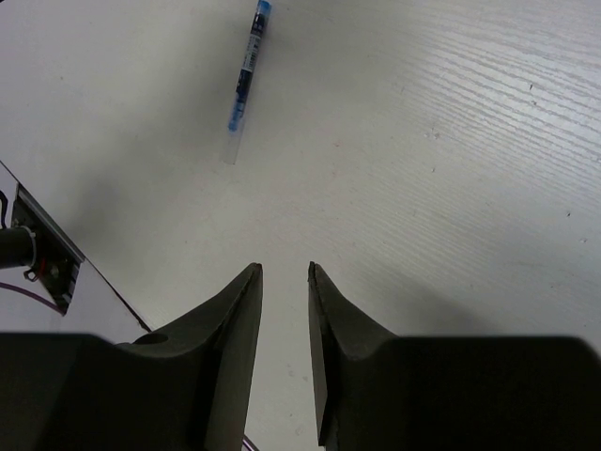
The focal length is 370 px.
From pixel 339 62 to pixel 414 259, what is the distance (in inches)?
6.30

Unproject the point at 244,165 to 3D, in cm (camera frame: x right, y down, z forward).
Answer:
(-5.2, -6.1, 34.3)

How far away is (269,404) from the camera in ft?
1.155

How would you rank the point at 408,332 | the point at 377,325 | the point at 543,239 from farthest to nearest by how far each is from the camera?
the point at 408,332, the point at 543,239, the point at 377,325

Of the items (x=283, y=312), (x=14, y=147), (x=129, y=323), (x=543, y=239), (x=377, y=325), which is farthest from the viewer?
(x=14, y=147)

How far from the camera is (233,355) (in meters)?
0.089

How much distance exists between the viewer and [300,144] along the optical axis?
30.8cm

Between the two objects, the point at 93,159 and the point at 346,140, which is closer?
the point at 346,140

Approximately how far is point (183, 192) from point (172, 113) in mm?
86

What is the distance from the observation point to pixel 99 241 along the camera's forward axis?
50.2 centimetres

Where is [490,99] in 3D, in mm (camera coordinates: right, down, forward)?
(118, -82, 227)

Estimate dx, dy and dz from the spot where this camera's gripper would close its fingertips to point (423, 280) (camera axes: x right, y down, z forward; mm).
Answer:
(94, 18, 111)

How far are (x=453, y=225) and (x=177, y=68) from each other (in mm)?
317

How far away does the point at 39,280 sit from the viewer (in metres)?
0.596

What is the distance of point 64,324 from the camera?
58.0 centimetres

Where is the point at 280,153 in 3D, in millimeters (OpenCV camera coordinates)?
(-18, -67, 320)

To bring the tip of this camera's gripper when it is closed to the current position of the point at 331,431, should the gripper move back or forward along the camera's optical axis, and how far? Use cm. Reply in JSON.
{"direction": "back", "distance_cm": 7.7}

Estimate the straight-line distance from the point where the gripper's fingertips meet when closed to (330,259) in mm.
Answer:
156

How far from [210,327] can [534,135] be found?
0.222 metres

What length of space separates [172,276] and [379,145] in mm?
277

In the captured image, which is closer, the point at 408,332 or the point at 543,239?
the point at 543,239

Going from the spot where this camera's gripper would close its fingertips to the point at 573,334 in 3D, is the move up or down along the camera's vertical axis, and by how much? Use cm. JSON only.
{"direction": "down", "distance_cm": 4.5}

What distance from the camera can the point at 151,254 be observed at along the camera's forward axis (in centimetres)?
43.6

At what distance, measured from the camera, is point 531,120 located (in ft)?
0.710

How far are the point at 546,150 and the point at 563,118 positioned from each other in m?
0.019

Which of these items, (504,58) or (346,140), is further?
(346,140)

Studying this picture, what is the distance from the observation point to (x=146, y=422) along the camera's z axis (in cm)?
4.8
